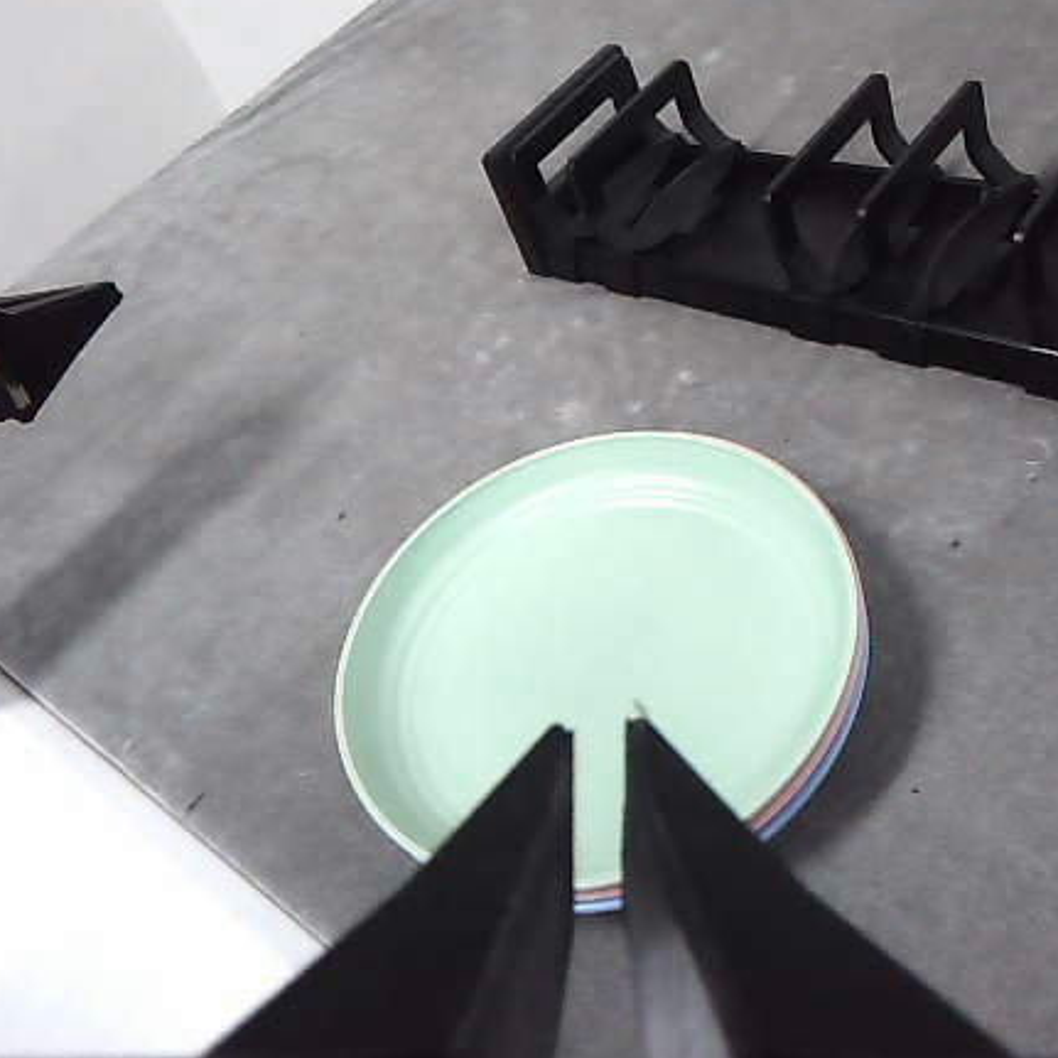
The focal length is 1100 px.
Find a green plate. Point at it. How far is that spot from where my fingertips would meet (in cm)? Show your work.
Where the fingertips would meet: pixel (602, 760), depth: about 12.3 cm
Green plate: pixel (619, 573), depth: about 46.6 cm
Ahead = object depth - fingertip depth = 46.6 - 12.3 = 34.3 cm
Right of the fingertips: about 1.0 cm
Down from the fingertips: about 0.3 cm
Total distance = sqrt(ahead^2 + right^2 + down^2) = sqrt(34.3^2 + 1.0^2 + 0.3^2) = 34.3 cm
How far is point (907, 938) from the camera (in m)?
0.343
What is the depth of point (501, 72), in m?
0.862
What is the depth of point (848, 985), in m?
0.073
